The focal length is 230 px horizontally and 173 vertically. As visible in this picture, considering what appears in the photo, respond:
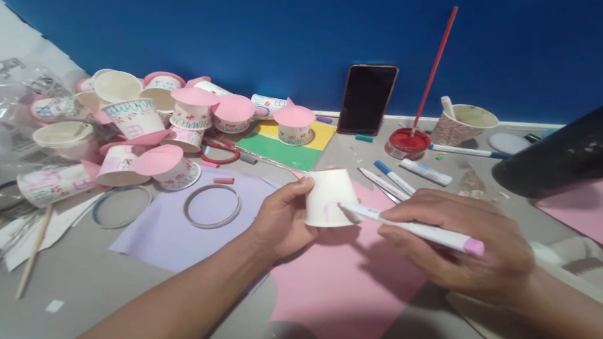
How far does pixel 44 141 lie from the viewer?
0.29 metres

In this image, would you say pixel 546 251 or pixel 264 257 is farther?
pixel 546 251

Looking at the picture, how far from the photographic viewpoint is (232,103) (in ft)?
1.21

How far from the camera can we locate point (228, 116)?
366mm

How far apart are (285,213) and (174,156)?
0.20 meters

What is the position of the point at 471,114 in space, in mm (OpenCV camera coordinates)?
(291, -126, 393)

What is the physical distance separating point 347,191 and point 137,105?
1.054 ft

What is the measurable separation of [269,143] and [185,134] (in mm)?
168

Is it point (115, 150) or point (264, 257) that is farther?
point (115, 150)

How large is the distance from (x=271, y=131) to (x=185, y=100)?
17.3cm

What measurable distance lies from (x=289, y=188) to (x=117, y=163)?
0.27 metres

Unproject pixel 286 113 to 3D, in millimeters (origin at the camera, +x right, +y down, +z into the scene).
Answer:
(-25, -126, 369)

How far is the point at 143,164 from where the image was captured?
0.32 m

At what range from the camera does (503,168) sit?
1.250 feet

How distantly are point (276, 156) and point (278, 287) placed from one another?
28.8cm

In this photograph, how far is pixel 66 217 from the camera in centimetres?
34.9

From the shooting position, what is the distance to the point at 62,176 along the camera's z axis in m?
0.32

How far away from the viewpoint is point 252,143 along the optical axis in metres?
0.47

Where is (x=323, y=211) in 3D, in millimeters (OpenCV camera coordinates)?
(22, 57, 259)

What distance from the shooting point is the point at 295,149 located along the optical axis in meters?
0.49
